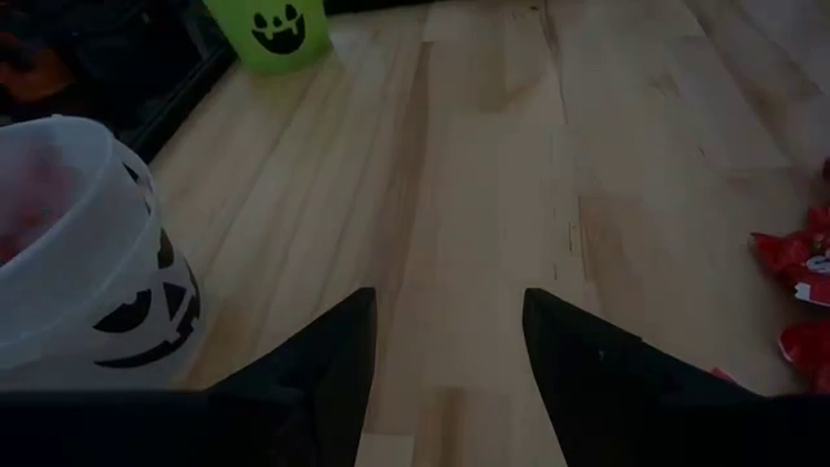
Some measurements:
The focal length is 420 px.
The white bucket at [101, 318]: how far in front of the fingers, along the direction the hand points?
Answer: Estimated 7 centimetres.
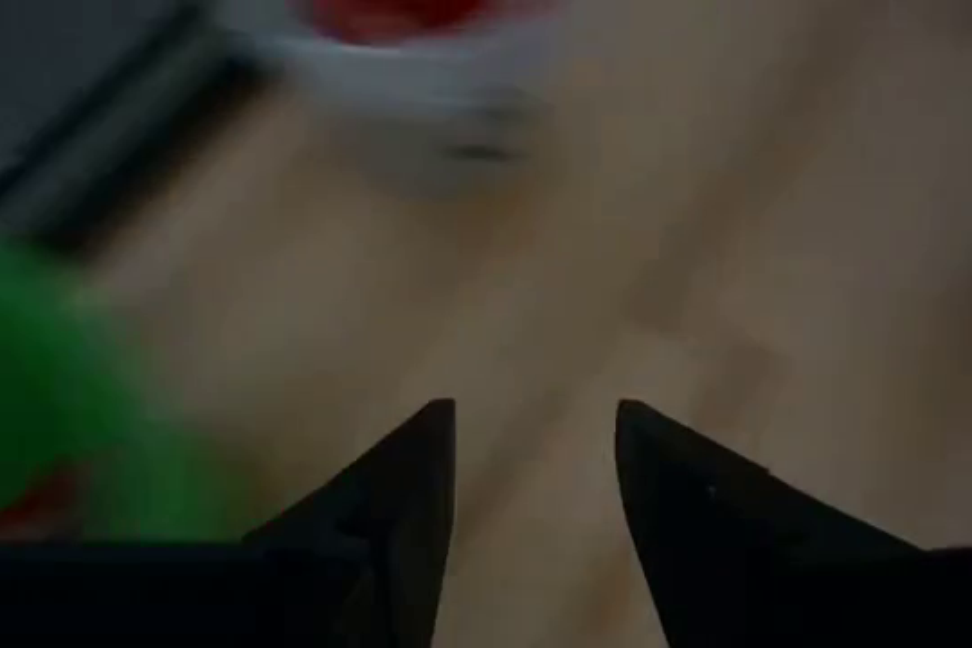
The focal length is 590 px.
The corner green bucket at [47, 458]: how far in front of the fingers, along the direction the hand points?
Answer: Estimated 10 centimetres.
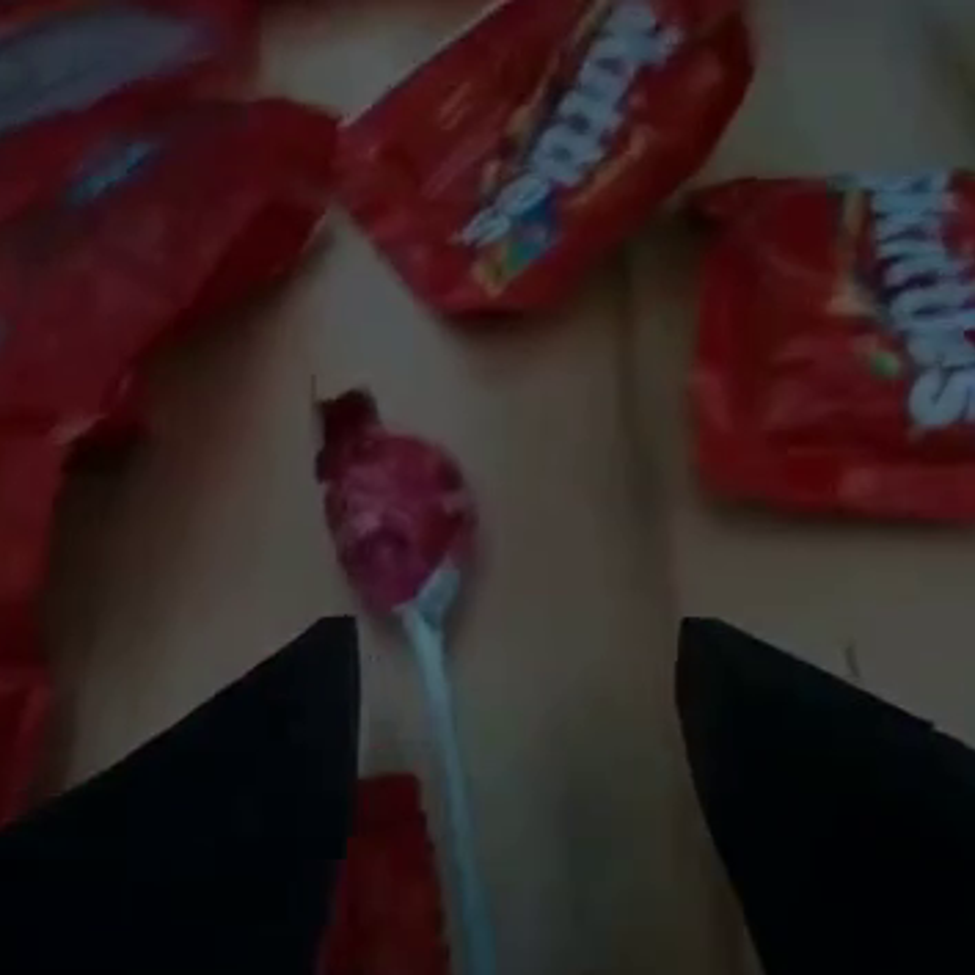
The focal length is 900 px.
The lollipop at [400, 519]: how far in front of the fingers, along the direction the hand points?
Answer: Estimated 2 centimetres.
